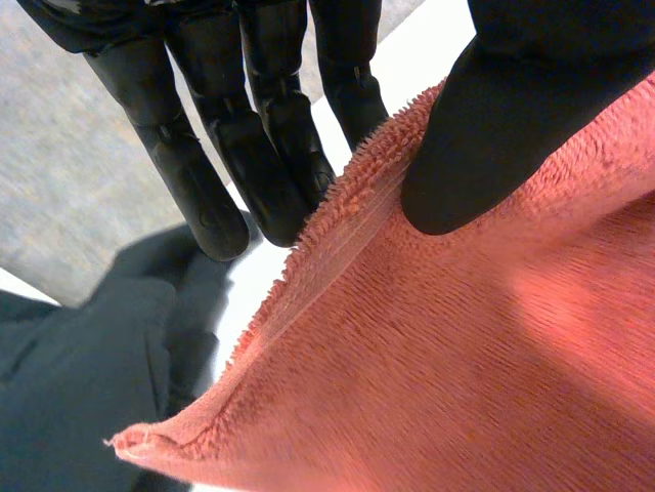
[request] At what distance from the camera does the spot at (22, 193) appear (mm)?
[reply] 539 millimetres
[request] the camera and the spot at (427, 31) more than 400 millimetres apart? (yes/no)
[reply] yes
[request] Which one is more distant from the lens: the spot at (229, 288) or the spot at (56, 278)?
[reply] the spot at (56, 278)
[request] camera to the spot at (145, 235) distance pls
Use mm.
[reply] 620 millimetres
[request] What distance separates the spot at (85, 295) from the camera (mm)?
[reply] 617 millimetres
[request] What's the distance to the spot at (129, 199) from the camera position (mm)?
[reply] 593 millimetres
